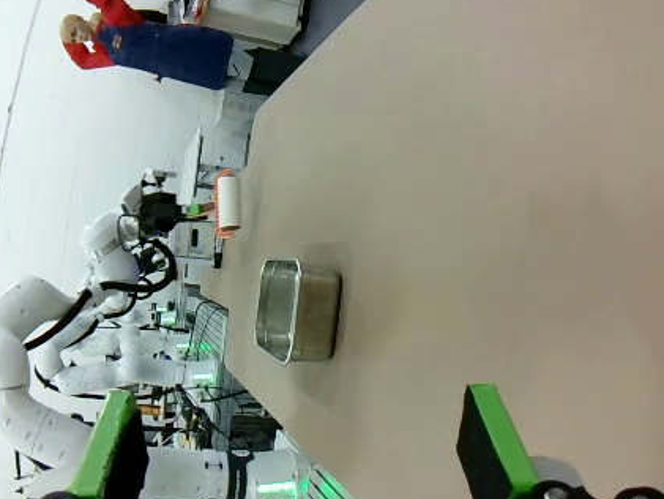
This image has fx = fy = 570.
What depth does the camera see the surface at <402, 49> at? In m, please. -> Roughly 0.59 m from the viewpoint.
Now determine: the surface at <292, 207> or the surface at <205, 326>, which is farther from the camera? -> The surface at <205, 326> is further away.
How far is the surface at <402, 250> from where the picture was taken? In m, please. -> Looks like 0.54 m.
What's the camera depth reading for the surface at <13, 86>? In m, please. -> Around 4.46 m.
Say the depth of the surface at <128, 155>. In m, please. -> 4.98 m from the camera.
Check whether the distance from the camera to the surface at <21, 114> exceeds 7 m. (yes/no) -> no
